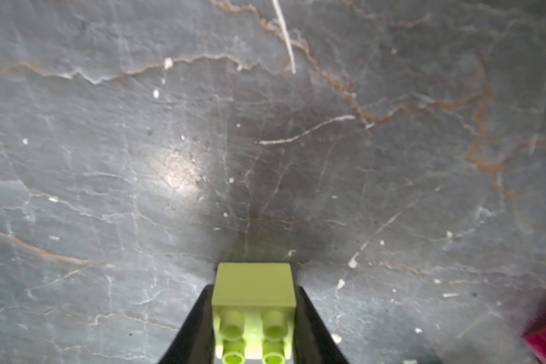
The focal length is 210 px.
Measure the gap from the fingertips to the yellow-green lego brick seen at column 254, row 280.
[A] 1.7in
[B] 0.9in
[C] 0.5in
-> C
